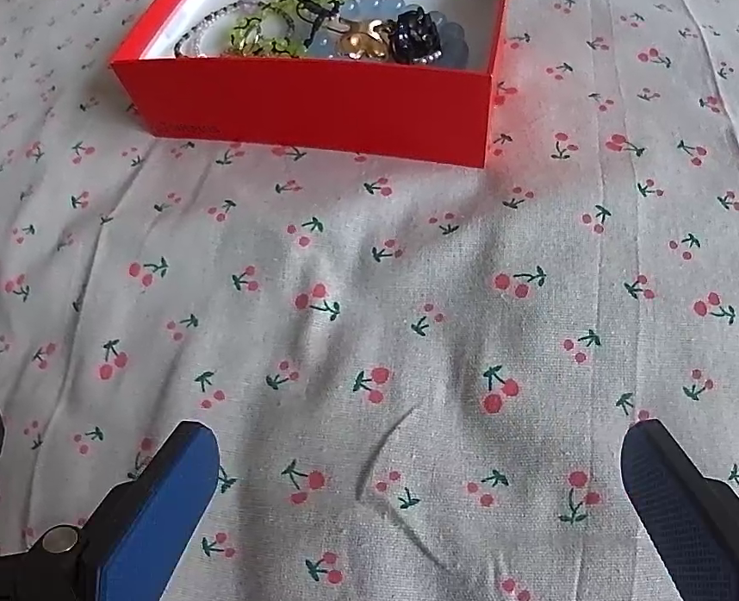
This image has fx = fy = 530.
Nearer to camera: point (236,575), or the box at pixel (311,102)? point (236,575)
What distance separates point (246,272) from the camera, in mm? about 216 mm
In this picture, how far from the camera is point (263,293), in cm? about 21.1 cm
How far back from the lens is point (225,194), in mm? about 230 mm
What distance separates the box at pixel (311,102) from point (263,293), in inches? about 3.3 in
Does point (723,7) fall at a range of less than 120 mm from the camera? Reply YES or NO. NO
